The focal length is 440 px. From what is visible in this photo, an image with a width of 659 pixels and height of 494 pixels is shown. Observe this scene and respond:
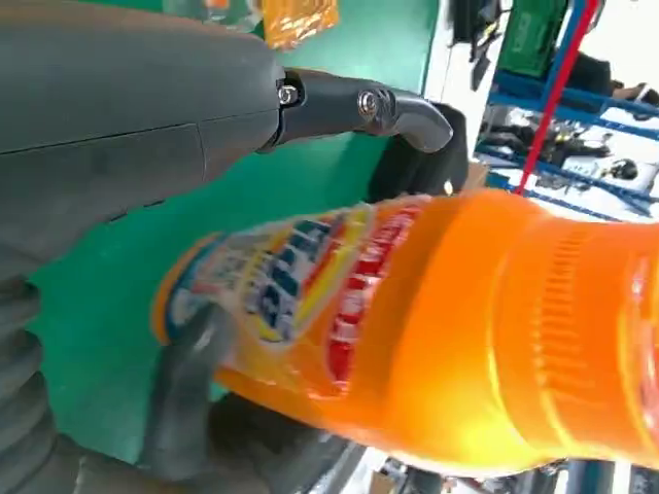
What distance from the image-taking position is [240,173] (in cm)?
46.5

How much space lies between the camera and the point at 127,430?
0.448 m

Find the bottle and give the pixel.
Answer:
[474, 341]

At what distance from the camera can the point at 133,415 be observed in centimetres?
44.8

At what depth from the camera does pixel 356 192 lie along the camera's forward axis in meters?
0.728
